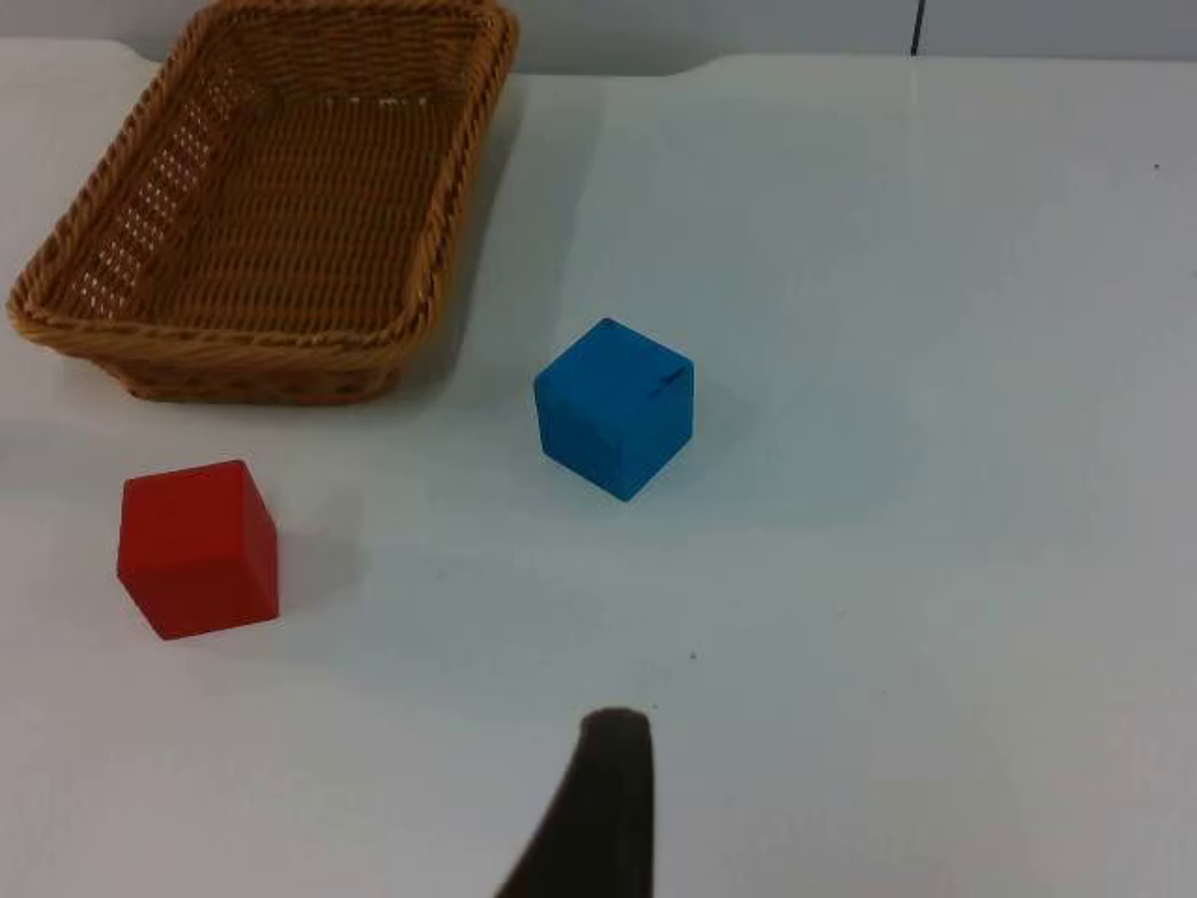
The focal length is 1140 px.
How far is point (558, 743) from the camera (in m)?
0.426
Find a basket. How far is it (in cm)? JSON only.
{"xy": [251, 251], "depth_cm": 60.8}
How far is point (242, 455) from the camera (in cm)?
53.1
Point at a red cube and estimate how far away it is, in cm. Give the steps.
Pixel: (197, 560)
Endpoints: (182, 469), (210, 630)
Span in the image = sqrt((210 - 182)^2 + (630 - 469)^2) = 163 px
True span ≈ 6.5 cm
Depth = focal length * true span / span in the image = 1140 * 6.5 / 163 = 45.5 cm
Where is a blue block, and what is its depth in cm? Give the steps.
Pixel: (618, 393)
Endpoints: (548, 366), (681, 445)
Span in the image = sqrt((681 - 548)^2 + (445 - 366)^2) = 155 px
True span ≈ 7.0 cm
Depth = focal length * true span / span in the image = 1140 * 7.0 / 155 = 51.5 cm
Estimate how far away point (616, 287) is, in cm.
59.0
